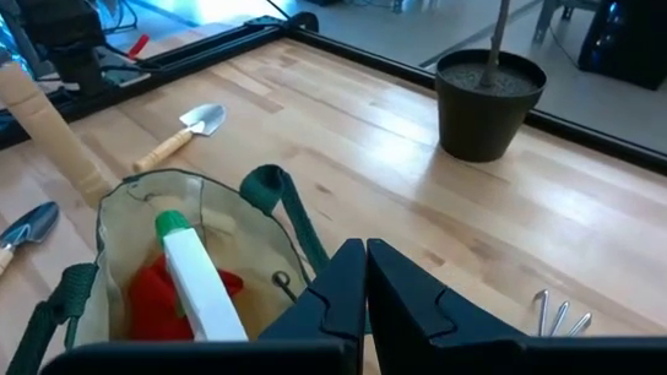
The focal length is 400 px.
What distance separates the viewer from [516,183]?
0.449 metres

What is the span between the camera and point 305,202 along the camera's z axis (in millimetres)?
433

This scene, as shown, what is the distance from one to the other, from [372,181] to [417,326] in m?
0.394

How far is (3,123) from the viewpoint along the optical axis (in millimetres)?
517

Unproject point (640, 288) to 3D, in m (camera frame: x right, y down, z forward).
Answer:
(0.267, 0.088, 0.342)

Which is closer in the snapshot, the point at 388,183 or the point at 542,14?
the point at 388,183

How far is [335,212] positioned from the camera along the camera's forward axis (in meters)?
0.419

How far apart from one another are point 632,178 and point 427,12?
3337 mm

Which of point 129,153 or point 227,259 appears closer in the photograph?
point 227,259

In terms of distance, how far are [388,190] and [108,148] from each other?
363mm

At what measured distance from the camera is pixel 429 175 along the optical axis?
0.461 m

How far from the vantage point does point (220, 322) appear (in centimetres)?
14.7

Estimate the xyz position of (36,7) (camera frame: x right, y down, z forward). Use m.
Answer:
(-0.358, -0.216, 0.476)

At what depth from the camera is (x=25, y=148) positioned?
0.517 metres

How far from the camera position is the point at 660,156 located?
0.457 metres

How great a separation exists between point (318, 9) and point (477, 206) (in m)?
3.479

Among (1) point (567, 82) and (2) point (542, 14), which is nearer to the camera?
(1) point (567, 82)
